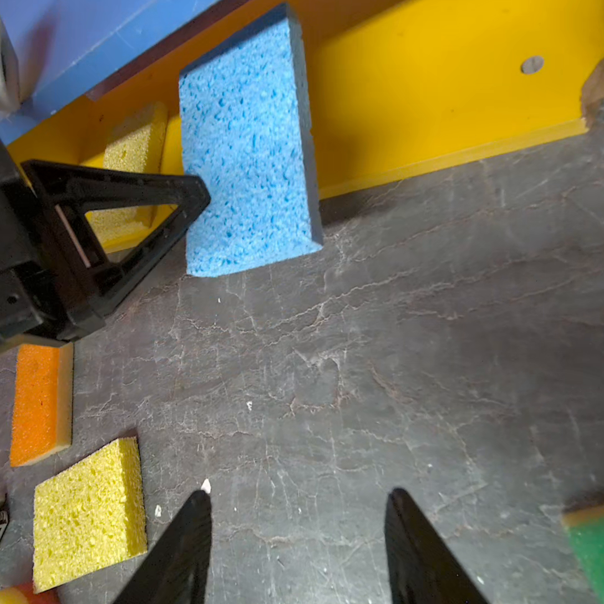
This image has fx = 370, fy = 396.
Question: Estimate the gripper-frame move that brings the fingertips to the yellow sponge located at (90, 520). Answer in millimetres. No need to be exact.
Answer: left: 152, down: 174, forward: 118

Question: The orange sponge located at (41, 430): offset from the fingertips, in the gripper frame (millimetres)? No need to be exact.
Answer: left: 228, down: 160, forward: 190

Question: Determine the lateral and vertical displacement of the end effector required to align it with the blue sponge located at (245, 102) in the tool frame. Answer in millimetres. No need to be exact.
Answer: left: 24, up: 88

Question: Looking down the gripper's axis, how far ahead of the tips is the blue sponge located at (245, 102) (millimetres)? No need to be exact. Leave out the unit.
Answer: 143

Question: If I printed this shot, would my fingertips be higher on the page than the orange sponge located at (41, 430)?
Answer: no

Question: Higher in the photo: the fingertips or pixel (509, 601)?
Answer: the fingertips

